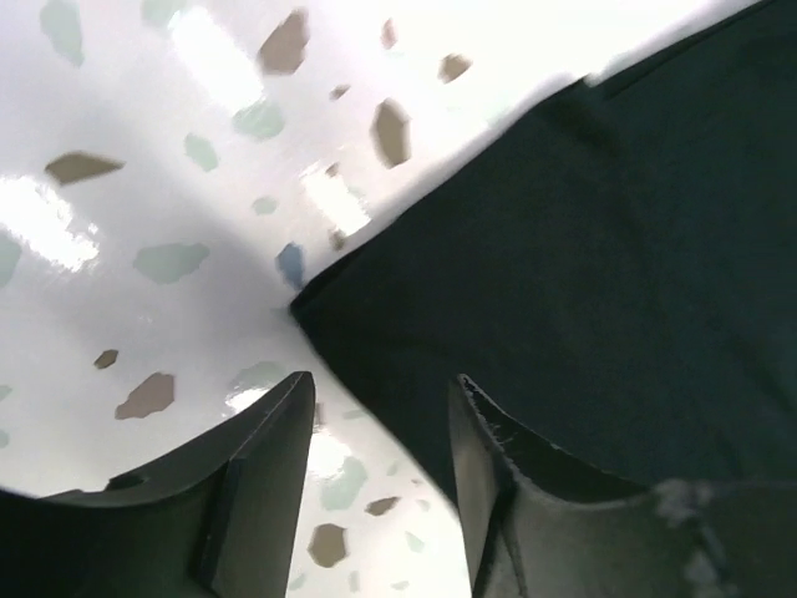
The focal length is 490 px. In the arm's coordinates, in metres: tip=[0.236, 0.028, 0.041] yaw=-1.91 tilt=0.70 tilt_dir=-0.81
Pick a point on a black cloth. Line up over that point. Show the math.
Black cloth: pixel (602, 268)
Where the gripper would land: (351, 351)
Error right in the picture: about 0.114 m
Error up in the picture: about 0.025 m
Picture right, in the arm's axes = (cos(yaw), sin(yaw)) = (cos(-1.91), sin(-1.91)) = (-0.333, -0.943)
Picture up, in the arm's axes = (-sin(yaw), cos(yaw)) = (0.943, -0.333)
Move = error right * picture right + error up * picture up = 0.114 * (-0.333, -0.943) + 0.025 * (0.943, -0.333) = (-0.014, -0.116) m
Goal = tip + move = (0.236, 0.028) + (-0.014, -0.116) = (0.222, -0.088) m
Distance to move = sqrt((-0.014)^2 + (-0.116)^2) = 0.117 m
Lined up before the move (within 0.02 m)? 0.117 >= 0.02, so no
